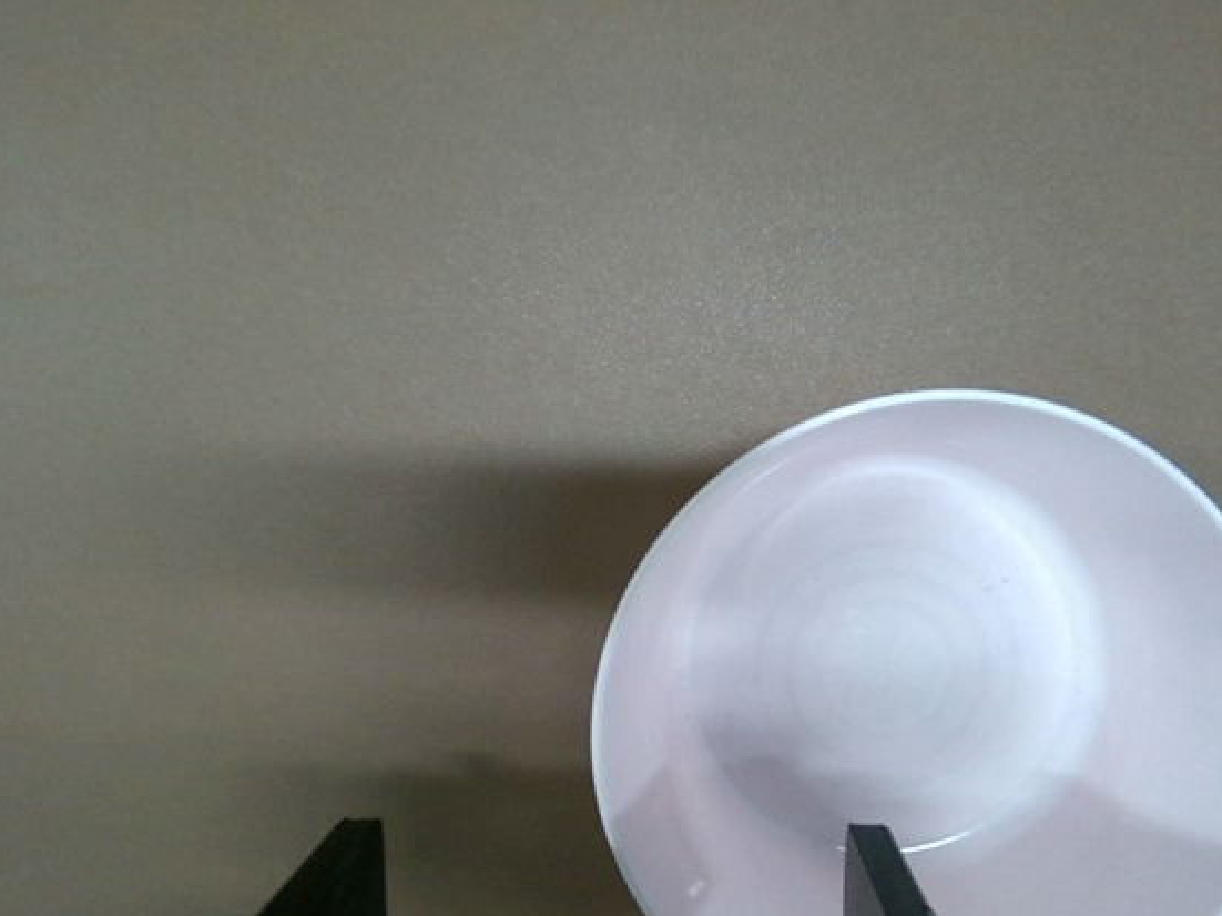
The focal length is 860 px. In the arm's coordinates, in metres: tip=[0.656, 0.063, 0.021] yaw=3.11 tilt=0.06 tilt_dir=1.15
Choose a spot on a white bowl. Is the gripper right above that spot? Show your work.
White bowl: at (952, 617)
Spot straight below the gripper: (616, 846)
Error right in the image ≈ 0.072 m
Error up in the image ≈ 0.037 m
Image right, in the arm's axes = (cos(yaw), sin(yaw)) = (cos(3.11), sin(3.11)) = (-1.000, 0.032)
Image up, in the arm's axes = (-sin(yaw), cos(yaw)) = (-0.032, -1.000)
Move = error right × image right + error up × image up = 0.072 × (-1.000, 0.032) + 0.037 × (-0.032, -1.000) = (-0.073, -0.035) m
New position = tip + move = (0.656, 0.063) + (-0.073, -0.035) = (0.583, 0.028) m
Length of the move = √((-0.073)² + (-0.035)²) = 0.081 m
Lined up (within 0.02 m)? 0.081 ≥ 0.02, so no
